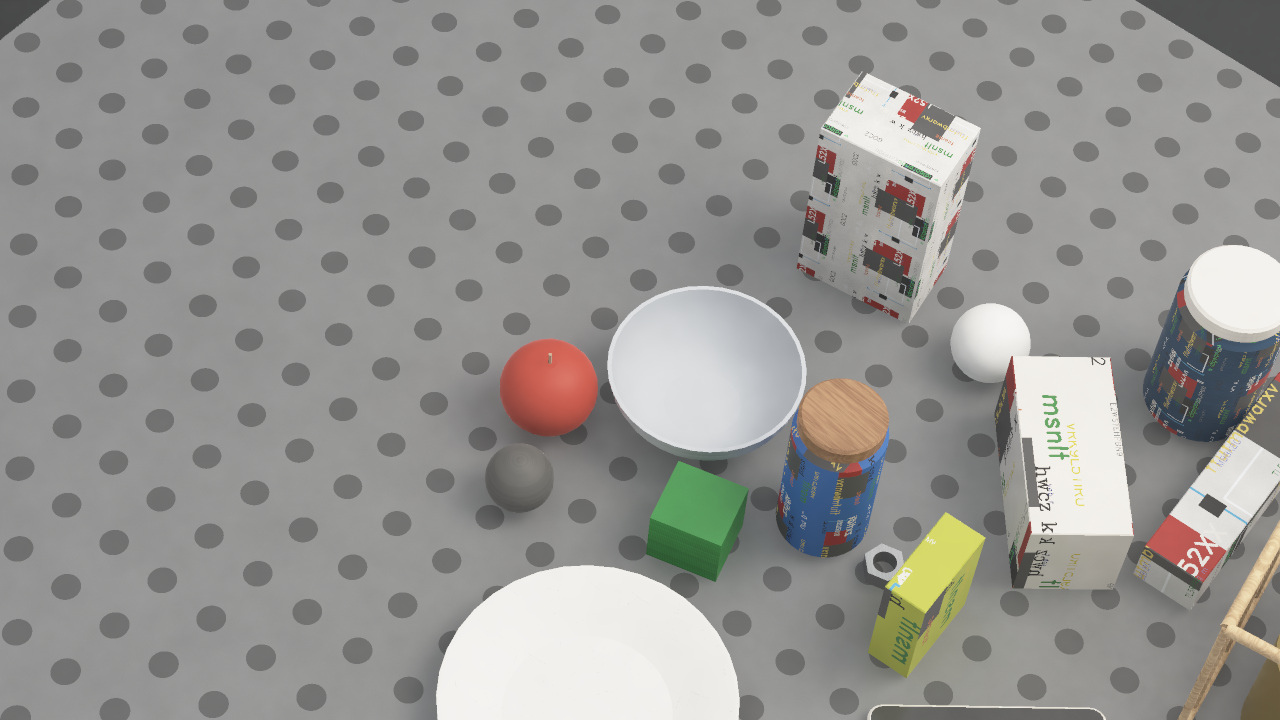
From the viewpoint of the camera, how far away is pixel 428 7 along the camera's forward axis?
2.150m

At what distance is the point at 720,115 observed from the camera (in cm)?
210.6

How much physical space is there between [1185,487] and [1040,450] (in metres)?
0.141

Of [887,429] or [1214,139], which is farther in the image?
[1214,139]

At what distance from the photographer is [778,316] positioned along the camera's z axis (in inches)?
76.51

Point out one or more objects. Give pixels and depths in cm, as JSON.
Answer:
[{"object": "ball", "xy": [989, 341], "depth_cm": 193.9}, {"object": "box", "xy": [886, 196], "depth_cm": 190.8}]

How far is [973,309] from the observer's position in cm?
195.9

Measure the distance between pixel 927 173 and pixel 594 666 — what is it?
0.402 meters

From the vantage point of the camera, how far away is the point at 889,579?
187.1 centimetres

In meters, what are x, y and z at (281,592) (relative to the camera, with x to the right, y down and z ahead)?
(-0.242, 0.157, 1.856)

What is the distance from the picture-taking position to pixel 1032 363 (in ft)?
6.240

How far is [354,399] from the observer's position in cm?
194.5

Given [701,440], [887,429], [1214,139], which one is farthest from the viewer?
[1214,139]

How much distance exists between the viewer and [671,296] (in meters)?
1.951

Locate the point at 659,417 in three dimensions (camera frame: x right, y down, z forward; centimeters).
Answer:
(1.4, 4.1, 194.5)

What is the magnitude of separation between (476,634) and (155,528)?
0.238 m

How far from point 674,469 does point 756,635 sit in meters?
0.125

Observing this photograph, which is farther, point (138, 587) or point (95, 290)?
point (95, 290)
